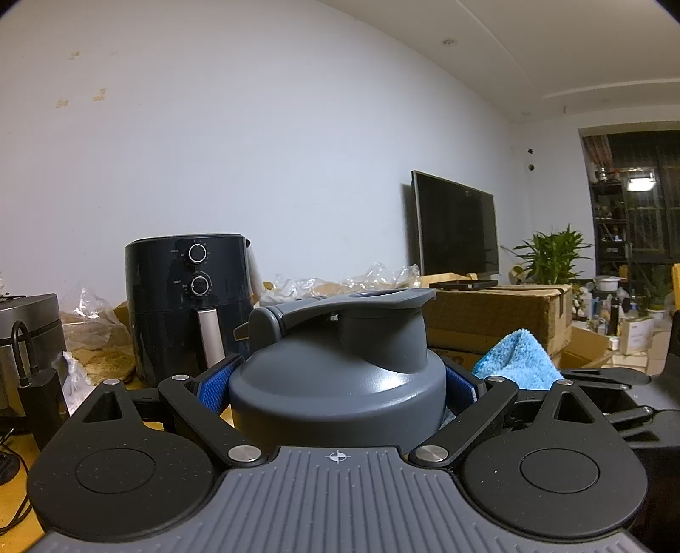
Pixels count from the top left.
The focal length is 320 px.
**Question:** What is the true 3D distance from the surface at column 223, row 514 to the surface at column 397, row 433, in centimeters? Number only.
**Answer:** 6.1

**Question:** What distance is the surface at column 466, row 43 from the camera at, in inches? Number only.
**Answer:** 62.5

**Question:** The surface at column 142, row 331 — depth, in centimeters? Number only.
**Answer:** 49.8

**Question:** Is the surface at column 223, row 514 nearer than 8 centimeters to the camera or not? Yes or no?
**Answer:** Yes.

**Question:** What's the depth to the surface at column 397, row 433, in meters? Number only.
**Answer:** 0.090

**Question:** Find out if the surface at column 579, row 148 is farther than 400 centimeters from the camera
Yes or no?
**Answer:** No.

